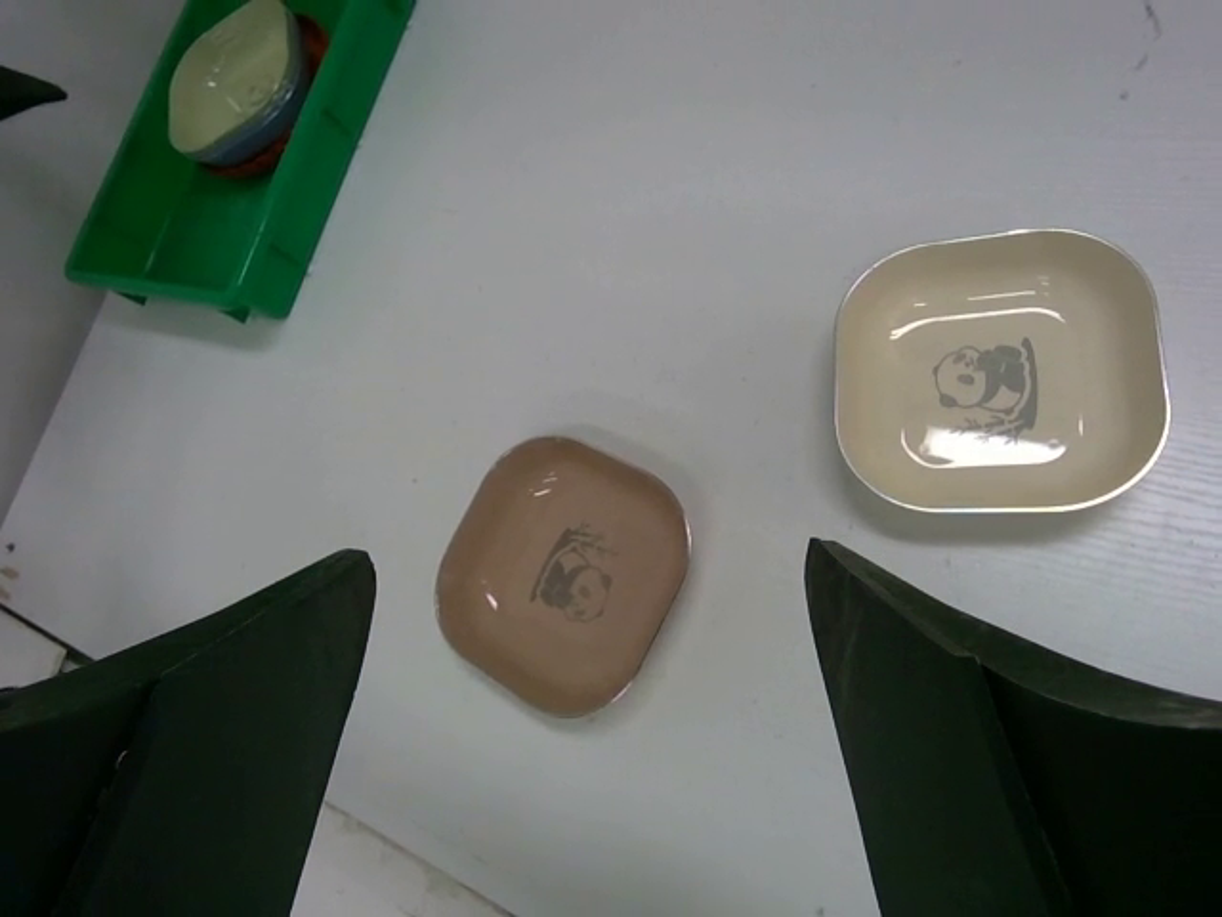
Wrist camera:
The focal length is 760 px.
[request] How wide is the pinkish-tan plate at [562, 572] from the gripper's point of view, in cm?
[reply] Approximately 13.4 centimetres.
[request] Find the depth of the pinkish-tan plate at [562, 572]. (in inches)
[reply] Approximately 17.9 inches.
